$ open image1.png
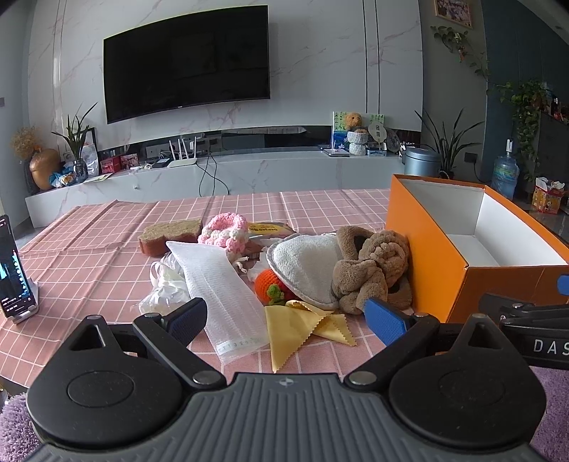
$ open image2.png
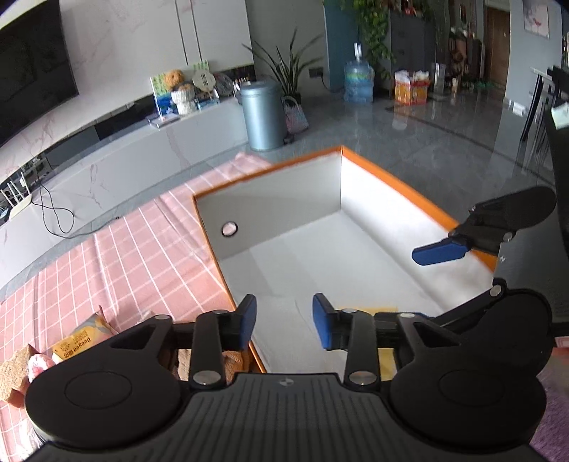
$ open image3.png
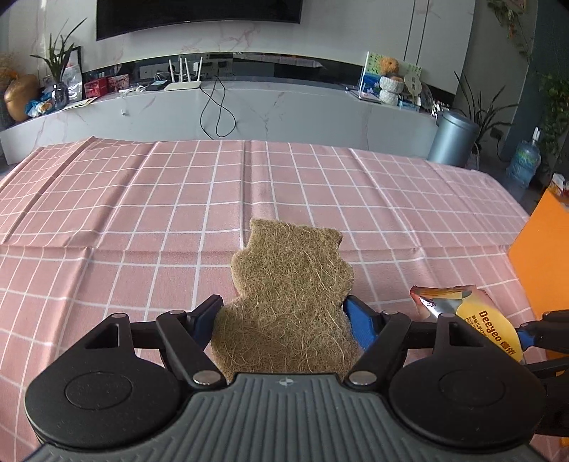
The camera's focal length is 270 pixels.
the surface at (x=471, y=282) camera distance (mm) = 242
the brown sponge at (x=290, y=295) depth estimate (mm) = 136
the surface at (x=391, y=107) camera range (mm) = 1303
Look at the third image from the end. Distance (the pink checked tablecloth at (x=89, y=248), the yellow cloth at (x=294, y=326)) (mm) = 478
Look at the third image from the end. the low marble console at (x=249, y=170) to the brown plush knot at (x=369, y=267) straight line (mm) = 1455
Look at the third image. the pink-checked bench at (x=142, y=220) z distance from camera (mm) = 263
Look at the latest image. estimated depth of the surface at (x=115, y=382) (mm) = 50
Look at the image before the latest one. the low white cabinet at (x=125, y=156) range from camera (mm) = 1209
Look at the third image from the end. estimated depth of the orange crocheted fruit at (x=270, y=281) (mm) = 305
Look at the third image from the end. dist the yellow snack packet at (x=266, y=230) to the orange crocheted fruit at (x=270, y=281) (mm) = 142
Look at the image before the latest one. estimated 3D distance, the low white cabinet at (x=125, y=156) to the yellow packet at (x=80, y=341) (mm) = 1286
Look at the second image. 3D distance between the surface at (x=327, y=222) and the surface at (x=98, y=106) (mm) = 1572
